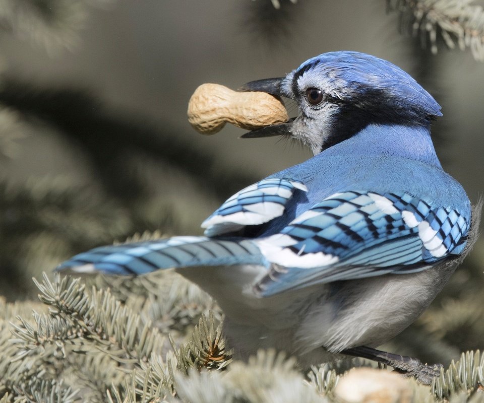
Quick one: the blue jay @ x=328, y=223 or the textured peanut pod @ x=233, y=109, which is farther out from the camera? the textured peanut pod
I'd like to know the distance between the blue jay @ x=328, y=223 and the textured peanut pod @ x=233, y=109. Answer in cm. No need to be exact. 11 cm
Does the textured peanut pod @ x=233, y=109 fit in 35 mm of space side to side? yep
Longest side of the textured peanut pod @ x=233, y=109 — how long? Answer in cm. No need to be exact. 4 cm
